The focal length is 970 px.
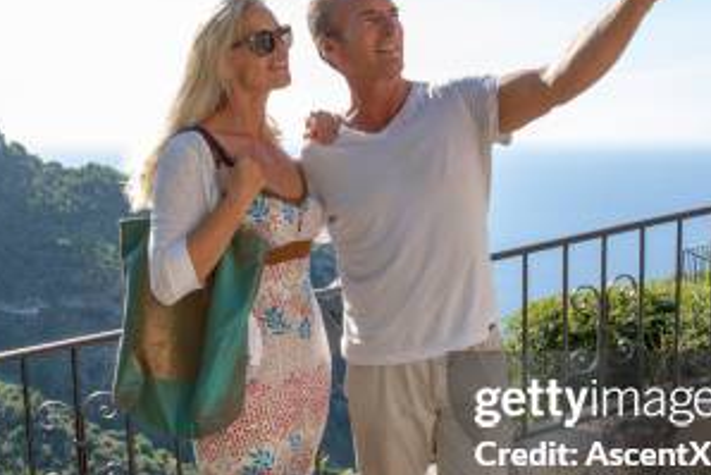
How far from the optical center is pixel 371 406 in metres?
3.01

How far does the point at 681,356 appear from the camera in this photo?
4.67 m

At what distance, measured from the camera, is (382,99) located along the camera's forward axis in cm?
294

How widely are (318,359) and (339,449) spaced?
38752 mm

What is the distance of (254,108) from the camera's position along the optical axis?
264 cm

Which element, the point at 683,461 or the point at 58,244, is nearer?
the point at 683,461

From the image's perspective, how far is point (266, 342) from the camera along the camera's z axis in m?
2.64

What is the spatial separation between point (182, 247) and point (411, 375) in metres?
0.93

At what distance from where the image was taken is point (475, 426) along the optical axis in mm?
3092

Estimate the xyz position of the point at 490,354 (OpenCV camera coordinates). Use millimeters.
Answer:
(416, 363, 3020)

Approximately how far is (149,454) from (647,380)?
27465 millimetres

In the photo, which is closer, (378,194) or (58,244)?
(378,194)

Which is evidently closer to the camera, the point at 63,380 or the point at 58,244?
the point at 63,380

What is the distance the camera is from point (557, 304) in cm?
1258

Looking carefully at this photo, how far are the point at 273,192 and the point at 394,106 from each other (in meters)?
0.53

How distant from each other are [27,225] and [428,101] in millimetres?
52965

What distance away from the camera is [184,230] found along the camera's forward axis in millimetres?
2426

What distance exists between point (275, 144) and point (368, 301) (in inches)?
21.7

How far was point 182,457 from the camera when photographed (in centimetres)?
377

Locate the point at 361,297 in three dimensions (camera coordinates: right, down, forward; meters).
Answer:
(0.02, 0.18, 2.94)

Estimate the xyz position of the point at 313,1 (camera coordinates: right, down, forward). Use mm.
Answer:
(-129, -719, 2970)

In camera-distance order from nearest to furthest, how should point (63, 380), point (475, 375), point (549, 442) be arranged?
point (475, 375) < point (549, 442) < point (63, 380)

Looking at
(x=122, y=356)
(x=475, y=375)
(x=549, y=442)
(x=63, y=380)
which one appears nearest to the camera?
(x=122, y=356)
